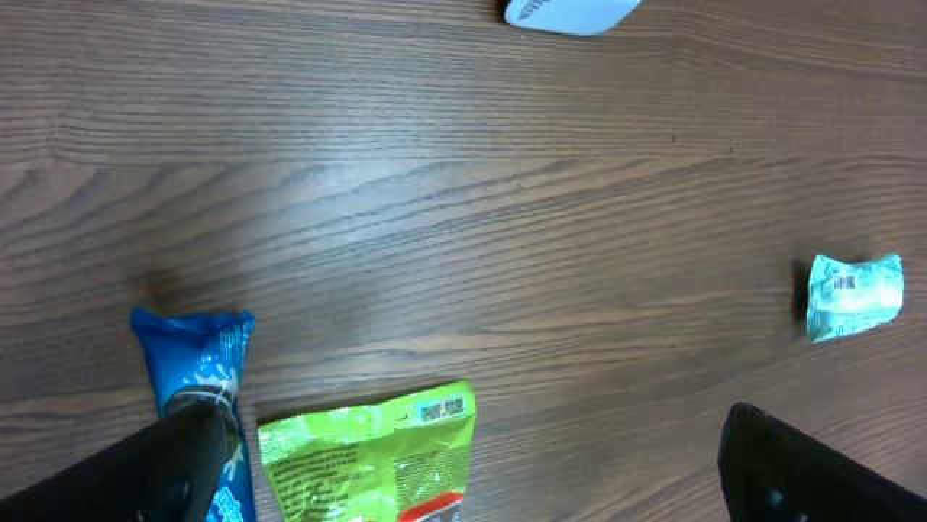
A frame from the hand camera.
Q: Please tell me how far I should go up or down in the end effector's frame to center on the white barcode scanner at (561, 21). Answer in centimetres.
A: Move 8.0 centimetres up.
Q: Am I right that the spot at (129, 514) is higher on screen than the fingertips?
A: No.
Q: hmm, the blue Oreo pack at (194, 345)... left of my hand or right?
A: Left.
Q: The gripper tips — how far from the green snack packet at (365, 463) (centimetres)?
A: It's 23.6 centimetres.
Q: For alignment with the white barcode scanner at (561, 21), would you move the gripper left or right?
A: From what I can see, right.
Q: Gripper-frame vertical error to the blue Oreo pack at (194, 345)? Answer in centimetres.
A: You'd move 7.8 centimetres down.
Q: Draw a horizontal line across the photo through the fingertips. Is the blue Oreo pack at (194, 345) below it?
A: No.
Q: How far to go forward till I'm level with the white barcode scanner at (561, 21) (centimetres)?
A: Still 30.2 centimetres.
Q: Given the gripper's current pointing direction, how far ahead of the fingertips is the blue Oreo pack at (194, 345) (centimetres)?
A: I'd say 13.4 centimetres.
